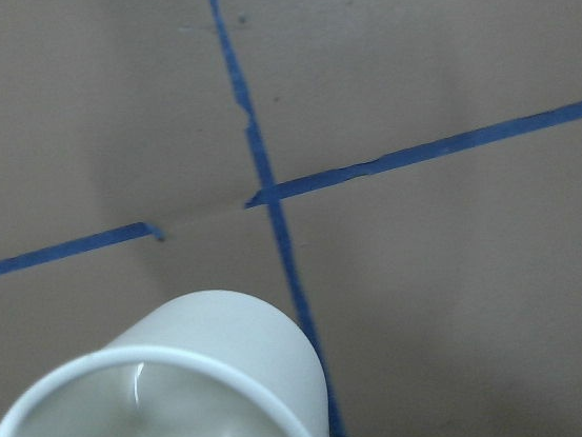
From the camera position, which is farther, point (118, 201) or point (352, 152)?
point (118, 201)

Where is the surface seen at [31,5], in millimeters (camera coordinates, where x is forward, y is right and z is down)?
(311, -170, -139)

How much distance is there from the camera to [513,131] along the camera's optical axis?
28.5cm

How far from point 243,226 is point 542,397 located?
210mm

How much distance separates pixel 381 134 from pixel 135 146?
0.516ft

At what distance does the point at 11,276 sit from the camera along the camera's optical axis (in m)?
0.334

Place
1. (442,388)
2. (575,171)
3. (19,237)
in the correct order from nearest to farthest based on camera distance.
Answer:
(575,171), (442,388), (19,237)

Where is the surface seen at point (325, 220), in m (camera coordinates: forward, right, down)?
(0.304, 0.022, 0.001)

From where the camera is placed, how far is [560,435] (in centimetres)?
30.3

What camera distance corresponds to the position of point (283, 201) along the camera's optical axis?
30.6cm

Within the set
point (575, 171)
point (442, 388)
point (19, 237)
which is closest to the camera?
point (575, 171)

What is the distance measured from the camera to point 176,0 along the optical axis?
29.9cm

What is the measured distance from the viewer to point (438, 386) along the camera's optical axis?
30.8cm

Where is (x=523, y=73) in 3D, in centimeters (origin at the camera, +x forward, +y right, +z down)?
(28.1, 13.4, -8.4)

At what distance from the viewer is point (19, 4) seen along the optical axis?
1.022 feet

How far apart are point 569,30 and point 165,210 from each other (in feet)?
0.864

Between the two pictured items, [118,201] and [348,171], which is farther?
[118,201]

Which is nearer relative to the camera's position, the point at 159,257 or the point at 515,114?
the point at 515,114

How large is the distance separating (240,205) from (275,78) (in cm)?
8.2

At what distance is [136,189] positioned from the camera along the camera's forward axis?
1.038ft

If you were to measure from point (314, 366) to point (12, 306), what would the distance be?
24.4 centimetres

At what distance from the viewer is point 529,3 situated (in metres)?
0.277

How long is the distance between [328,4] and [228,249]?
162 millimetres
